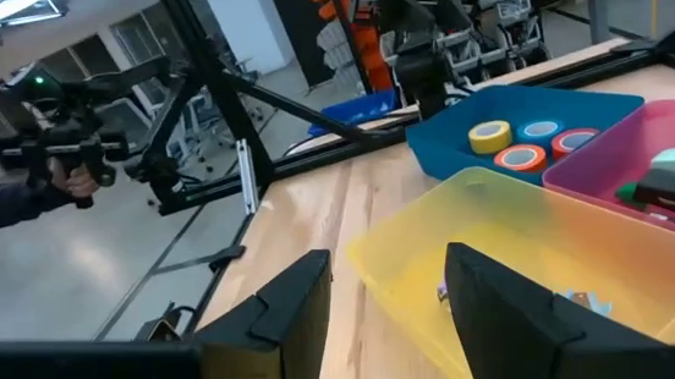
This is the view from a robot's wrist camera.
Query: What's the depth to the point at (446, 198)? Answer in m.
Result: Approximately 0.449 m.
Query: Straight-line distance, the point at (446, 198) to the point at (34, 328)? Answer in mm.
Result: Approximately 2902 mm.
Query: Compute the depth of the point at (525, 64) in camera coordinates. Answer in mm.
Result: 2132 mm from the camera.
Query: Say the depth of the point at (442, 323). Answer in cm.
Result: The depth is 36.8 cm.
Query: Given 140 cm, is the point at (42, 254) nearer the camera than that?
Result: no
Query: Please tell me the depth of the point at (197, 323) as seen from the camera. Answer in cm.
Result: 51.2 cm from the camera.
